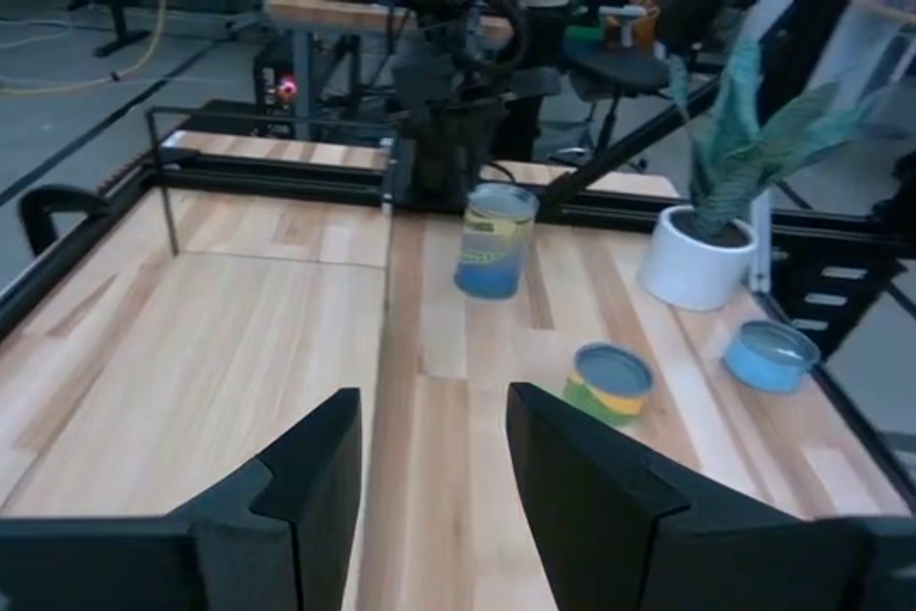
Q: how far ahead of the gripper tips is the can at (609,381) along its axis
Answer in cm. Number only.
A: 29.7
Q: Quick one: lateral offset from the jaws to the can at (609,381) in cm?
A: right by 16.9
